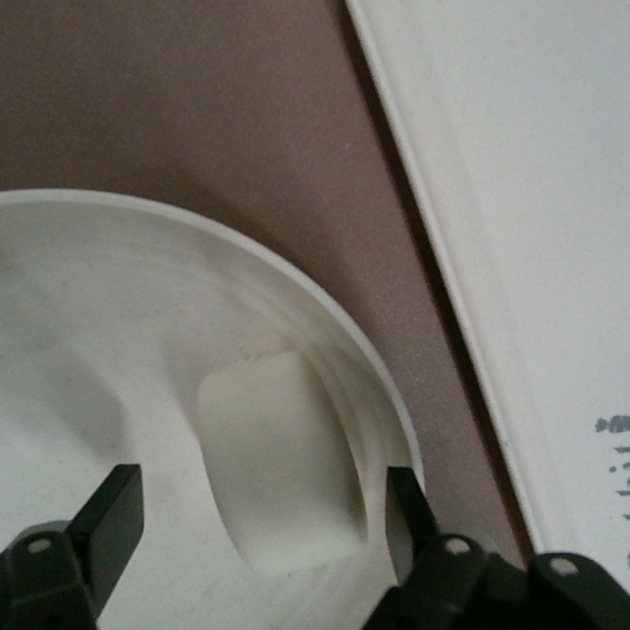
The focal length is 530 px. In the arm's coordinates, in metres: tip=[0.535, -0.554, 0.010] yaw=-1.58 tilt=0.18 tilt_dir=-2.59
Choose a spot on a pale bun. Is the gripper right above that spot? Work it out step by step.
Pale bun: at (279, 472)
Going straight down, the gripper lands at: (263, 507)
Offset right in the picture ≈ 0.005 m
Offset up in the picture ≈ 0.021 m
Picture right, in the arm's axes = (cos(yaw), sin(yaw)) = (cos(-1.58), sin(-1.58)) = (-0.009, -1.000)
Picture up, in the arm's axes = (-sin(yaw), cos(yaw)) = (1.000, -0.009)
Move = offset right * picture right + offset up * picture up = 0.005 * (-0.009, -1.000) + 0.021 * (1.000, -0.009) = (0.021, -0.005) m
Target = tip + move = (0.535, -0.554) + (0.021, -0.005) = (0.556, -0.559) m
Length of the move = sqrt(0.021^2 + (-0.005)^2) = 0.022 m
Lined up (within 0.02 m)? 0.022 >= 0.02, so no
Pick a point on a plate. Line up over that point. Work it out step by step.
Plate: at (18, 328)
Going straight down, the gripper lands at: (263, 507)
Offset right in the picture ≈ -0.068 m
Offset up in the picture ≈ 0.058 m
Picture right, in the arm's axes = (cos(yaw), sin(yaw)) = (cos(-1.58), sin(-1.58)) = (-0.009, -1.000)
Picture up, in the arm's axes = (-sin(yaw), cos(yaw)) = (1.000, -0.009)
Move = offset right * picture right + offset up * picture up = -0.068 * (-0.009, -1.000) + 0.058 * (1.000, -0.009) = (0.059, 0.067) m
Target = tip + move = (0.535, -0.554) + (0.059, 0.067) = (0.594, -0.487) m
Length of the move = sqrt(0.059^2 + 0.067^2) = 0.089 m
Already lined up (within 0.02 m)? 0.089 >= 0.02, so no
